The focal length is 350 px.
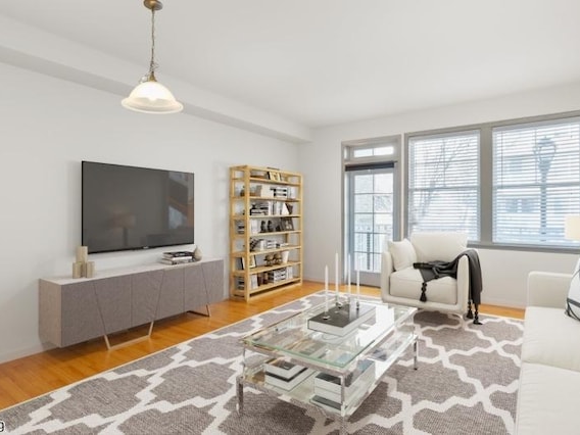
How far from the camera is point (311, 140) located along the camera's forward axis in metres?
6.05

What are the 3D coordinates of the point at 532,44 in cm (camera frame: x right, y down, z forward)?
(208, -149, 313)

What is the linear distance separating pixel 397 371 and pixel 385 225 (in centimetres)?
316

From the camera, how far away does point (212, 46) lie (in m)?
3.03

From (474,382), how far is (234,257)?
3.21m

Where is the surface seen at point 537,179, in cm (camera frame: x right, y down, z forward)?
(298, -46, 439)

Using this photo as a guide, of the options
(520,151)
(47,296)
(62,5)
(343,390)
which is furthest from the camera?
(520,151)

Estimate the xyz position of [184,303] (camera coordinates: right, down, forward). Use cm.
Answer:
(-110, 90, 366)

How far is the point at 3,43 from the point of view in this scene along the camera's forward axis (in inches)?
97.7

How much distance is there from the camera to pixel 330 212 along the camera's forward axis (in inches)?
231

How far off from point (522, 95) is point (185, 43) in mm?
3971

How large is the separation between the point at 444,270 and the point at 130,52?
3730 millimetres

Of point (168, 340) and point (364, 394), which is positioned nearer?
point (364, 394)

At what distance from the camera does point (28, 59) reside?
2.70 m

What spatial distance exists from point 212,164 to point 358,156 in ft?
7.99

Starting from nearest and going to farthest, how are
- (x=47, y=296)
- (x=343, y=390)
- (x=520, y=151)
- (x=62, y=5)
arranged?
(x=343, y=390)
(x=62, y=5)
(x=47, y=296)
(x=520, y=151)

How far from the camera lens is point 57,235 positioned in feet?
10.1

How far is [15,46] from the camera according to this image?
2.54 metres

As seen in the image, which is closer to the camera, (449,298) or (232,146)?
(449,298)

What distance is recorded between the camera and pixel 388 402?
7.11ft

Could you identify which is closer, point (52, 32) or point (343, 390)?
point (343, 390)

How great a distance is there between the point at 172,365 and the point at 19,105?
2.43 meters

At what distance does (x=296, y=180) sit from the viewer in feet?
19.8
